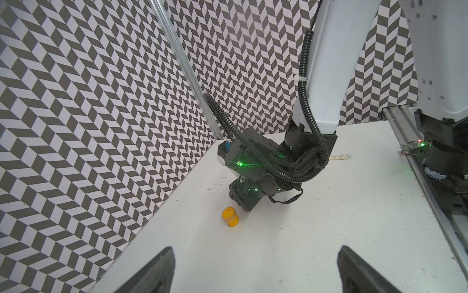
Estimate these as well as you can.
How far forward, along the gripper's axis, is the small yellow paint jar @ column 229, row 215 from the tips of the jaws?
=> 0.228 meters or so.
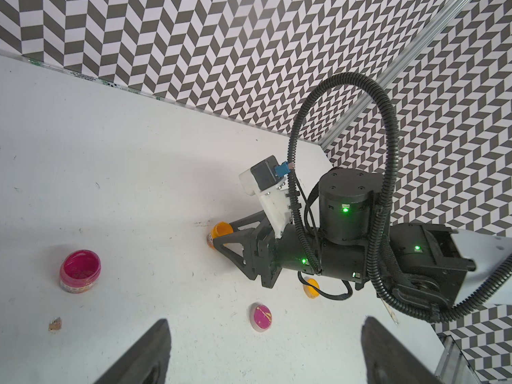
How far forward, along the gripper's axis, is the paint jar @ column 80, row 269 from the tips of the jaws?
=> 0.128 meters or so.
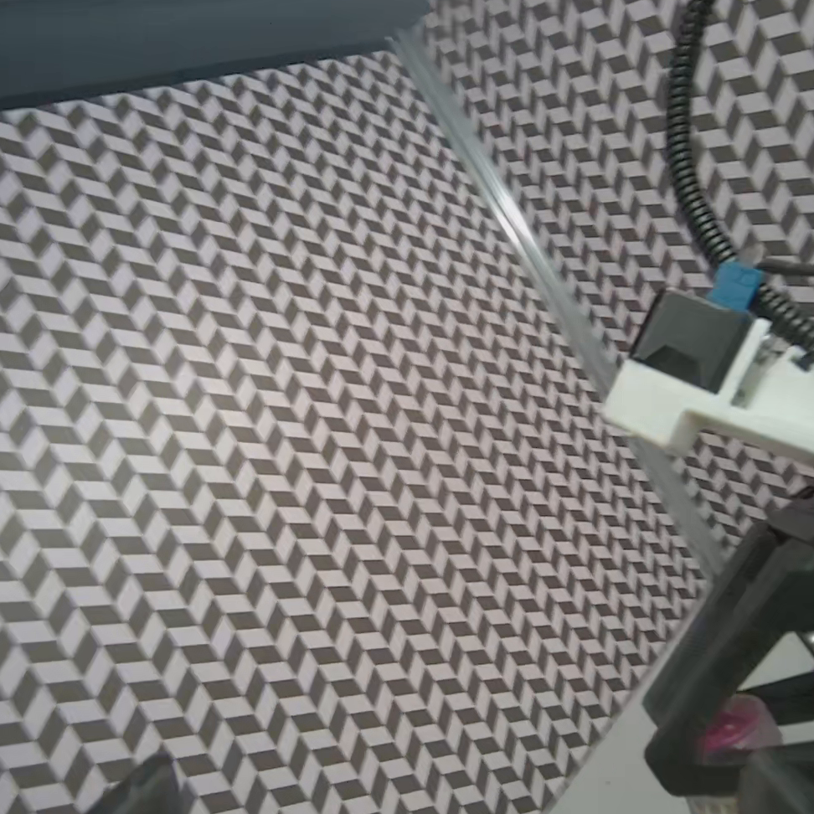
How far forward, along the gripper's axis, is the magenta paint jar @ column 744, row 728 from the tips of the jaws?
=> 0.056 meters or so.
